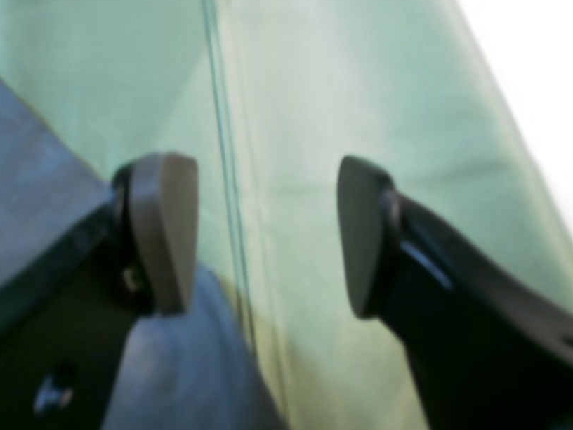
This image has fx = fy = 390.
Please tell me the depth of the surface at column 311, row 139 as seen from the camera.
21.3 cm
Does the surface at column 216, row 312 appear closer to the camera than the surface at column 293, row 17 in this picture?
yes
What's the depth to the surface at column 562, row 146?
22.8 cm
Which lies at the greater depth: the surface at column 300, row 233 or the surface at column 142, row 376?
the surface at column 300, row 233
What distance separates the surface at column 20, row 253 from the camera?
17.5 cm
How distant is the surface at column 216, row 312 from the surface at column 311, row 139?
10.5 cm
